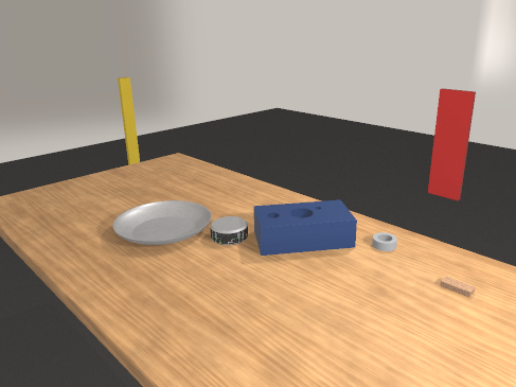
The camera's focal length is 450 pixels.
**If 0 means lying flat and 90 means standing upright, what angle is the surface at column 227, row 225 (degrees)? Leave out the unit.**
1

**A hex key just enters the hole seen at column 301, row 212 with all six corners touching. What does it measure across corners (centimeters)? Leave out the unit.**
5

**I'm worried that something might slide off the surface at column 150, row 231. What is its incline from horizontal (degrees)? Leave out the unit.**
0

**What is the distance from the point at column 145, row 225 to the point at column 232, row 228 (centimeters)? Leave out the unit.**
24

